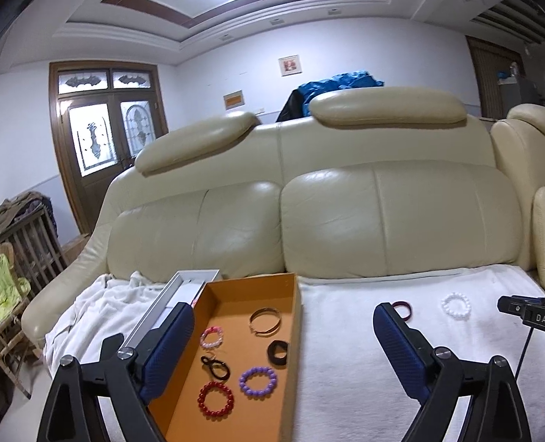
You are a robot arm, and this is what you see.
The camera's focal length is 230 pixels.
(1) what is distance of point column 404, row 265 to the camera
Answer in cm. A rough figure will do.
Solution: About 44cm
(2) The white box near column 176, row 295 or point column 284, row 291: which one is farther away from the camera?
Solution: The white box near column 176, row 295
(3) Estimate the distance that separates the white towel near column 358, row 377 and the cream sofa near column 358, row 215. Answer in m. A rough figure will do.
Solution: About 0.34m
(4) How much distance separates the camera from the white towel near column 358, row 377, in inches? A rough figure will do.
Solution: About 10in
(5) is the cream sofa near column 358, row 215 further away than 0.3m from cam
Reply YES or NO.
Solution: YES
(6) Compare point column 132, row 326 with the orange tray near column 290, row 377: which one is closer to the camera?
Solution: The orange tray near column 290, row 377
